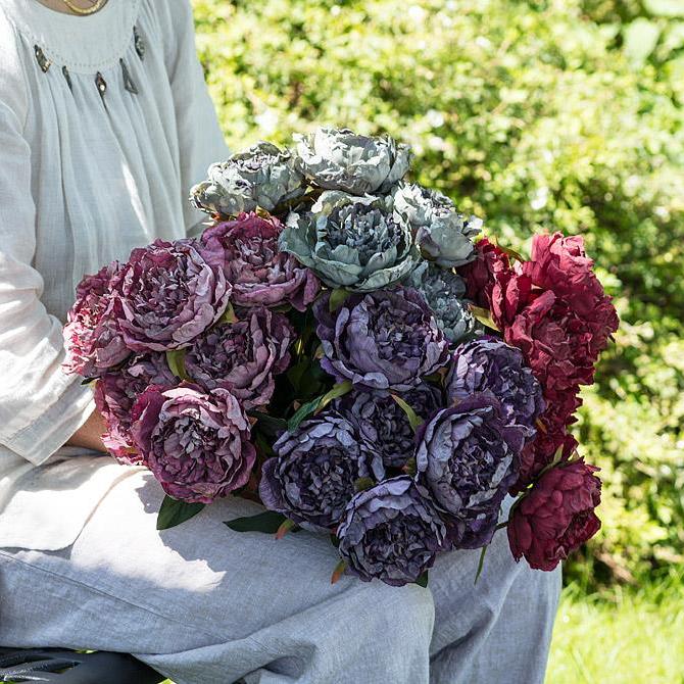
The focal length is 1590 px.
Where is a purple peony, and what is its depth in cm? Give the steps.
Location: (469, 465)
Opposite edges: (469, 397), (469, 546)
Span in pixels = 546 - 397 = 149 px
Physical span: about 13.6 cm
Distance from the camera = focal length * physical span / span in pixels = 1590 * 13.6 / 149 = 145.1 cm
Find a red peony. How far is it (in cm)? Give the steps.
Location: (555, 515)
Opposite edges: (519, 559), (592, 466)
Span in pixels = sqrt((592 - 519)^2 + (559 - 466)^2) = 118 px
Physical span: about 11.5 cm
Distance from the camera = focal length * physical span / span in pixels = 1590 * 11.5 / 118 = 155.0 cm
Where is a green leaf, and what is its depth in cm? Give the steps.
Location: (257, 523)
Opposite edges: (224, 524), (286, 519)
Span in pixels = sqrt((286 - 224)^2 + (524 - 519)^2) = 62 px
Physical span: about 6.3 cm
Distance from the camera = focal length * physical span / span in pixels = 1590 * 6.3 / 62 = 161.6 cm
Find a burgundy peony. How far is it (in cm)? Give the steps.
Location: (194, 441)
Opposite edges: (142, 394), (243, 485)
Span in pixels = sqrt((243 - 142)^2 + (485 - 394)^2) = 136 px
Physical span: about 12.7 cm
Distance from the camera = focal length * physical span / span in pixels = 1590 * 12.7 / 136 = 148.5 cm
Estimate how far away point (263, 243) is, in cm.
154.2
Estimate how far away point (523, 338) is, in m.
1.523
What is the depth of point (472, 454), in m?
1.453
